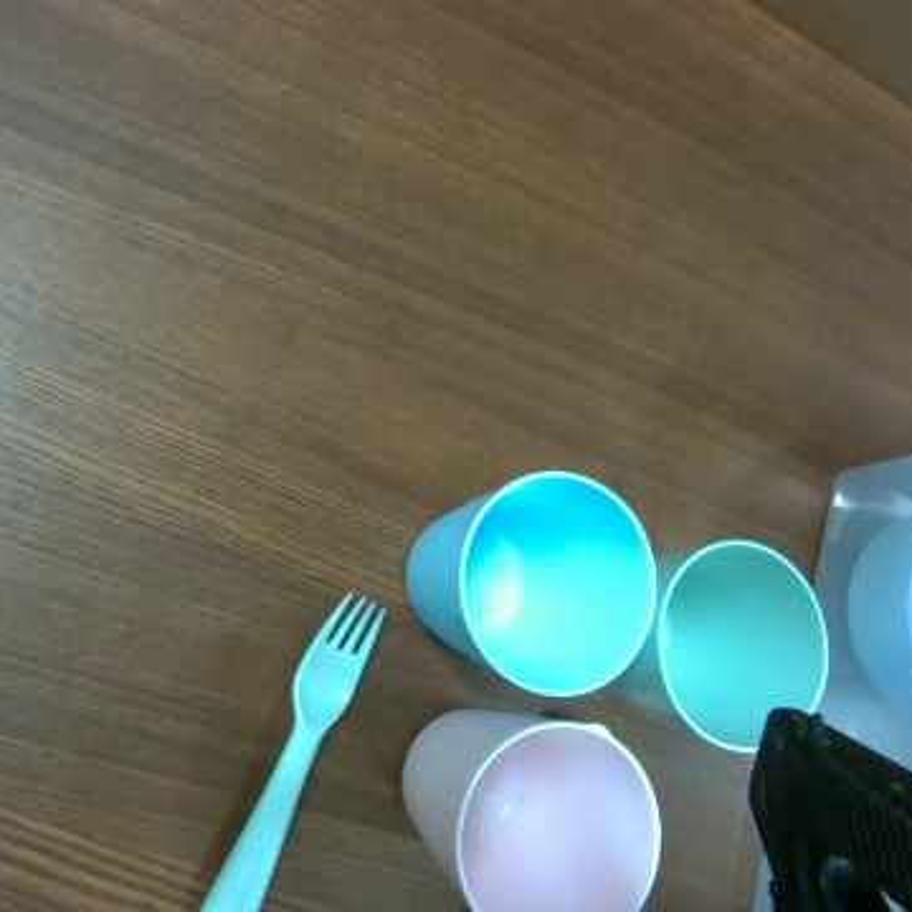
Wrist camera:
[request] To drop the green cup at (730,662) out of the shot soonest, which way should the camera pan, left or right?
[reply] left
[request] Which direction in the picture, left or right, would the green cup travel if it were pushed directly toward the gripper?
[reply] left
